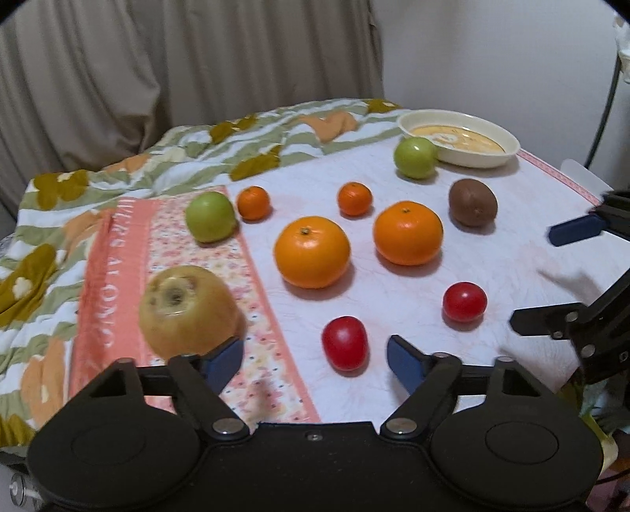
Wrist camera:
Query: Considering the gripper fingers open to 6 centimetres, is the small red fruit near (x=344, y=336) narrow enough to fit between them? Answer yes or no.
Result: yes
Query: Compared to the white plate near (x=418, y=118), which way vertically is the small red fruit near (x=344, y=336) in the image, down or up?
Result: down
Query: From where the camera sits, is the small red fruit near (x=344, y=336) farther or closer than the white plate near (x=418, y=118)?
Result: closer
Query: Should the white plate near (x=418, y=118) be slid right or left to be centred horizontally, assuming the camera doesn't move?
Result: left
